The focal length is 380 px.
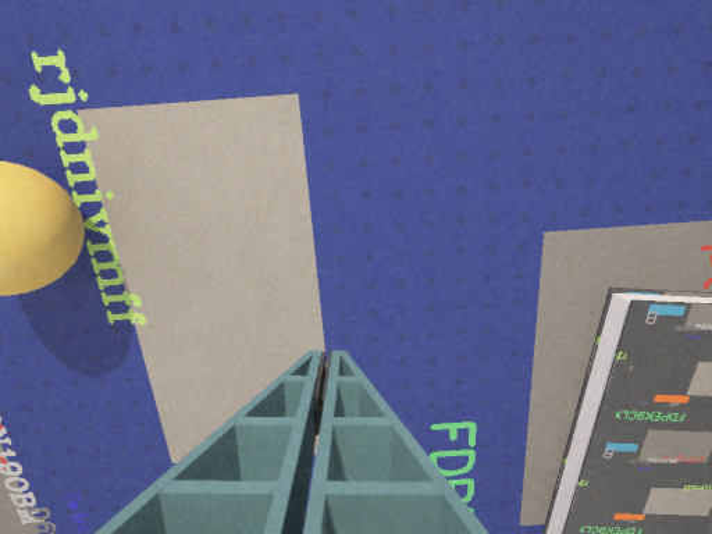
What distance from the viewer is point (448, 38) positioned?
0.417 ft

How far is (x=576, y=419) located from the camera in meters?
0.173

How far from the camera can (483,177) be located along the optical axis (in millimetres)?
141

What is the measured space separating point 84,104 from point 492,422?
205 millimetres

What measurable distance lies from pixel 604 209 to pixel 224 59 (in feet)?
0.483

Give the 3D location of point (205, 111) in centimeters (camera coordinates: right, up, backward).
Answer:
(-5.3, 5.4, -13.3)

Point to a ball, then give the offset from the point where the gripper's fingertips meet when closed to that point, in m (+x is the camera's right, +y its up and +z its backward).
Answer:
(35, 230), offset (-0.086, 0.043, 0.010)

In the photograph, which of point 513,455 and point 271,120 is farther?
point 513,455

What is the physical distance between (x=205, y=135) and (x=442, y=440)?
163 millimetres

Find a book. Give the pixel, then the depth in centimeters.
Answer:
(641,422), 15.8 centimeters

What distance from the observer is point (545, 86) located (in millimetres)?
132

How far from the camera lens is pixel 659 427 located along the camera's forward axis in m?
0.159

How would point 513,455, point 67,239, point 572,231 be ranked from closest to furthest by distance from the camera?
1. point 67,239
2. point 572,231
3. point 513,455

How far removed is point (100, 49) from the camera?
0.127 metres

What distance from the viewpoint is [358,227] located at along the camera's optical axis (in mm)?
146

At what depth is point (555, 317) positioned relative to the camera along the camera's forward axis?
0.159 metres

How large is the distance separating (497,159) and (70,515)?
0.255 m

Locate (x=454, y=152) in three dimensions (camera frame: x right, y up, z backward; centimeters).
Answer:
(3.5, 4.1, -13.8)

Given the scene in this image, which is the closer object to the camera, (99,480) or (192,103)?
(192,103)
